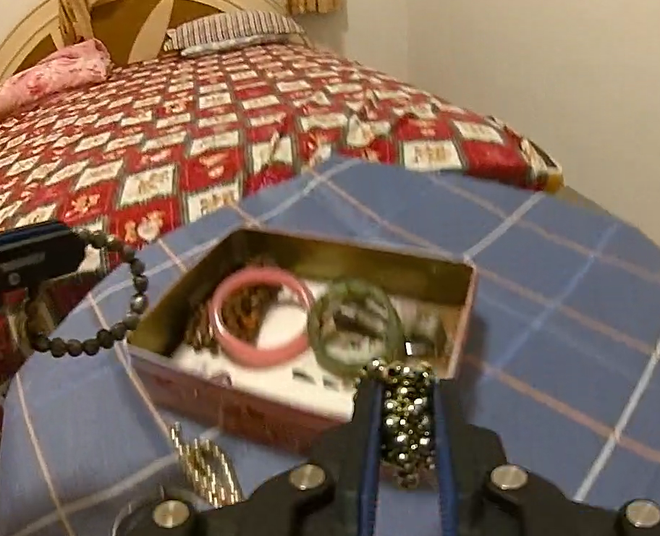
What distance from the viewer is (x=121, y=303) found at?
0.358 meters

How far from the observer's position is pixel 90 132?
0.917m

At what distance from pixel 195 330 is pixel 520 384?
0.770 ft

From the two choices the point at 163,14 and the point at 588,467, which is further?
the point at 163,14

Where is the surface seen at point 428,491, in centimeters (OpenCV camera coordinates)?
(5.0, 12.0, 21.2)

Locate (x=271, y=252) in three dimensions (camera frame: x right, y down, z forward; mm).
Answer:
(-50, -13, 370)

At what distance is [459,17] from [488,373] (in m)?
2.140

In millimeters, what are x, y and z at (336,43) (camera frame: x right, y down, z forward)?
(-4, -1307, 2359)

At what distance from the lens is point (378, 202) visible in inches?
17.82

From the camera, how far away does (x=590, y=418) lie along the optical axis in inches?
9.03

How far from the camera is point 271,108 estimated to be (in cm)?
86.6

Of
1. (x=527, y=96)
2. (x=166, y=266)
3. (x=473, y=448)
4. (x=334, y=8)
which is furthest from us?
(x=334, y=8)

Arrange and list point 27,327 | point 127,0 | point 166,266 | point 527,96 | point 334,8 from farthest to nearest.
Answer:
point 334,8 → point 127,0 → point 527,96 → point 166,266 → point 27,327

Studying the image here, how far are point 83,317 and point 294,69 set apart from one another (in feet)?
3.564

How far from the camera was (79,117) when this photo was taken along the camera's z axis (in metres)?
1.115

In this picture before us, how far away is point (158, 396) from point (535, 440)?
0.788 ft

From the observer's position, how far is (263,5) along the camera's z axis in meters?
2.024

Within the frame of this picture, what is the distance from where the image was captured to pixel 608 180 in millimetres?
1355

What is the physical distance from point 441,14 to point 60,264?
2.373 metres

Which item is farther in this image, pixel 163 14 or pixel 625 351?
pixel 163 14

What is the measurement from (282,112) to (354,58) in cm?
189.5

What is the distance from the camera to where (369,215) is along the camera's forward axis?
44.2cm

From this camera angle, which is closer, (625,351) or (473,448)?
(473,448)
